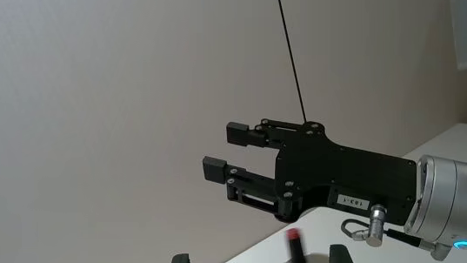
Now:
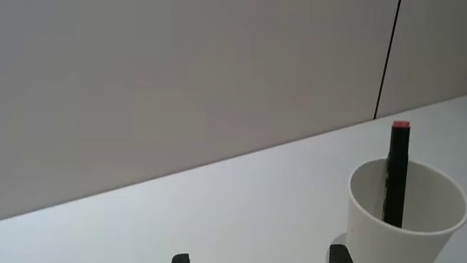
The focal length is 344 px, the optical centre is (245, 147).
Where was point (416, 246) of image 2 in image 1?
out of view
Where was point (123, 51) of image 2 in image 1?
[82, 219]
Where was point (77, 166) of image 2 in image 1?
out of view
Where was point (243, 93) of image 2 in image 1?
[194, 220]
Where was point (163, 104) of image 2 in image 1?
[125, 249]
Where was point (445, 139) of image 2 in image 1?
hidden
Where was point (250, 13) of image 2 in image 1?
[179, 158]
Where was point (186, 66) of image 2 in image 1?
[137, 214]
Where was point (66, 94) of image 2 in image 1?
out of view
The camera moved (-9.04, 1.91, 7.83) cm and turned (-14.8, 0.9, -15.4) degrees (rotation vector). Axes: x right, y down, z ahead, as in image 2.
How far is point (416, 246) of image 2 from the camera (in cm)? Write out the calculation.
Same point in image 1: out of view, so can't triangulate
Depth ≈ 23.3 cm
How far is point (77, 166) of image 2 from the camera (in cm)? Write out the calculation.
Same point in image 1: out of view, so can't triangulate
Depth ≈ 39.6 cm
